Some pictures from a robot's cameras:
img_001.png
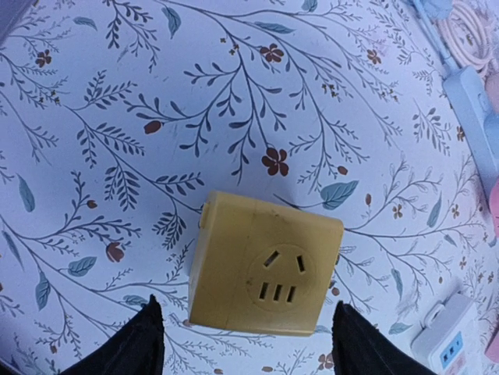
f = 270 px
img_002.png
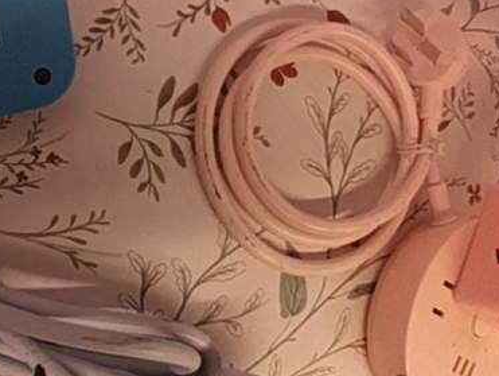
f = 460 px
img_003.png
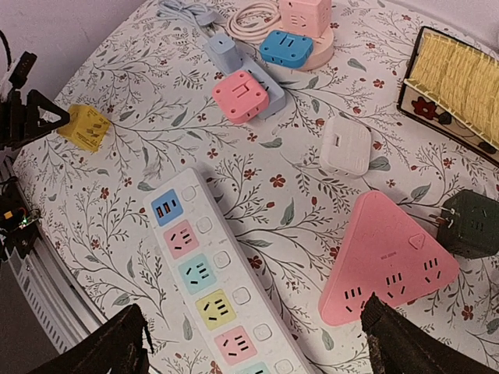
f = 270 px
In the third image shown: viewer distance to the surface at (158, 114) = 38.4 cm.
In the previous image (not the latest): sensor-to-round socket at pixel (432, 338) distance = 18.1 cm.
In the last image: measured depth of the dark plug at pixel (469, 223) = 19.1 cm.
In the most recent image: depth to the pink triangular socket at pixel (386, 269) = 21.5 cm.
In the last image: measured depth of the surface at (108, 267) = 31.6 cm.
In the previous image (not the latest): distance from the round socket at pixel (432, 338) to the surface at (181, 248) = 11.4 cm.
